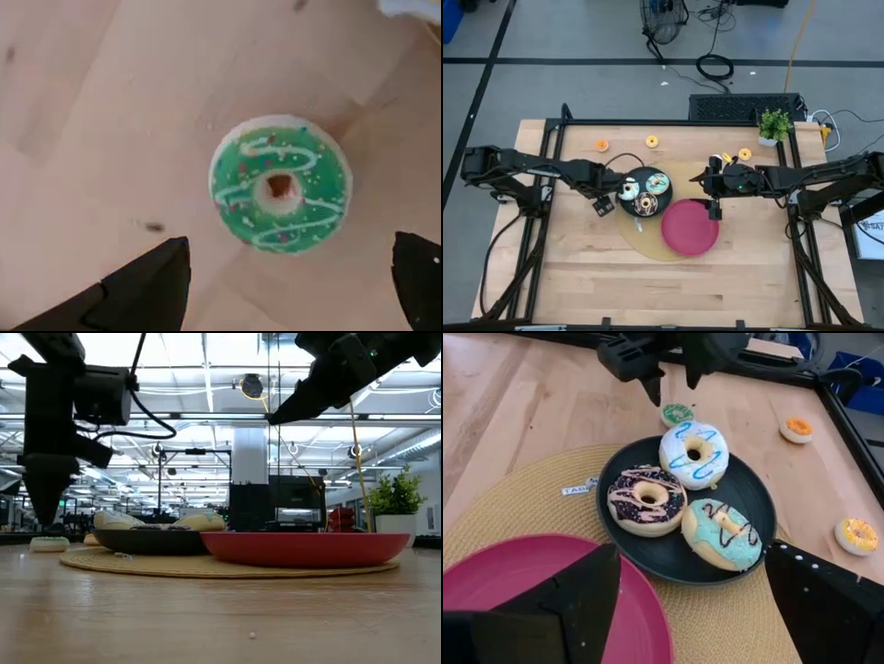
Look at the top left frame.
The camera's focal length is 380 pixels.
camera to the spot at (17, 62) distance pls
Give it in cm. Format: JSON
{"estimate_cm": 16.0}
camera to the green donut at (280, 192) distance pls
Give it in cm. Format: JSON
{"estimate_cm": 13.1}
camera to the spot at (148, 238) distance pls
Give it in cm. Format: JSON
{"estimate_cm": 16.6}
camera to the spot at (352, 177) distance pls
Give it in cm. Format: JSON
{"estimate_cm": 12.2}
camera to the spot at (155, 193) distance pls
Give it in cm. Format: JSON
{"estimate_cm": 15.9}
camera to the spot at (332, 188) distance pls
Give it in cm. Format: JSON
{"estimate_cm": 12.0}
